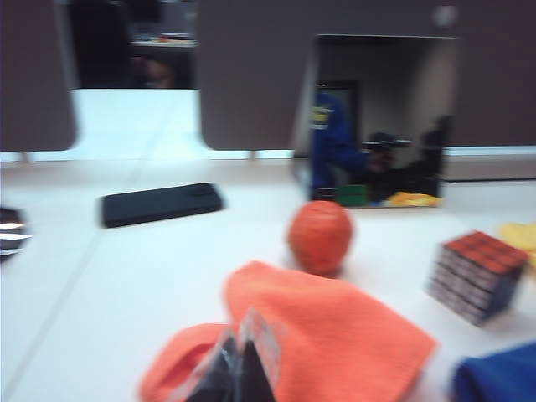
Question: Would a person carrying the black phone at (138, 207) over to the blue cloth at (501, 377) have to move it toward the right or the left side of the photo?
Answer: right

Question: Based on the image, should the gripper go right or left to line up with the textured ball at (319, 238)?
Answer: right

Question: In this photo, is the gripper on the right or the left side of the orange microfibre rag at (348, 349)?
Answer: left

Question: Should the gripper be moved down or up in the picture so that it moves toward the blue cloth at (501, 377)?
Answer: down

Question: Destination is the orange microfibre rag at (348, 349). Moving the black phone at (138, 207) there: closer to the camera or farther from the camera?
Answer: closer

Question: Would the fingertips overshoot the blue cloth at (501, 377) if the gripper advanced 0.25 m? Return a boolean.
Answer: True

